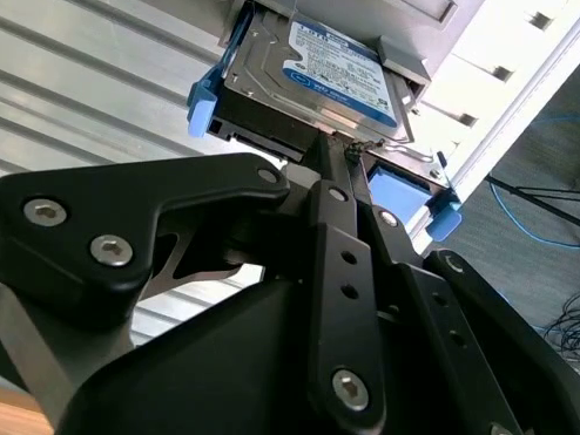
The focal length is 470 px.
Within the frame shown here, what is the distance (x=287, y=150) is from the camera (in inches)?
7.29

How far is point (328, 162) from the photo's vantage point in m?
0.14

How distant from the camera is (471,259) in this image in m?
1.52

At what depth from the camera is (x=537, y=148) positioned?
4.109 feet

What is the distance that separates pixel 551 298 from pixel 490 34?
155.0 cm

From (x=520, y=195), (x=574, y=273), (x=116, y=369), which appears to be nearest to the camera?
(x=116, y=369)

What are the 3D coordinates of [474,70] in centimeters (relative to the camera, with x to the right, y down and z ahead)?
(12.9, -10.2, 31.4)

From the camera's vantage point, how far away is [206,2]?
0.29m

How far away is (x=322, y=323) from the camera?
7.4 centimetres

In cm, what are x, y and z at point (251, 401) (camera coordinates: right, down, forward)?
(-0.5, 2.5, 6.5)

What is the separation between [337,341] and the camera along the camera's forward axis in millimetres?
71

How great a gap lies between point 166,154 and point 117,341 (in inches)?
12.34

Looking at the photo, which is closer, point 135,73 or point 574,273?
point 135,73

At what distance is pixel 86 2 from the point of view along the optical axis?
0.30m

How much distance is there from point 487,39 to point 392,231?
0.24 metres

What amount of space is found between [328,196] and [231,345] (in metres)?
0.05

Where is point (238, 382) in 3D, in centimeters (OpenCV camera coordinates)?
(-0.7, 2.3, 6.7)

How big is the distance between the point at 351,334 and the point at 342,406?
1.4cm

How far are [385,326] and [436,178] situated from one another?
0.12 metres

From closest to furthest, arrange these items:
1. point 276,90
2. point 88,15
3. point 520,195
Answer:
point 276,90 → point 88,15 → point 520,195

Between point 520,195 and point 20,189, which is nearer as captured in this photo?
point 20,189

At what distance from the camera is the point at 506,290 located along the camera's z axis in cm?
158.4

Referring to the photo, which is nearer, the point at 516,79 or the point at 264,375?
the point at 264,375
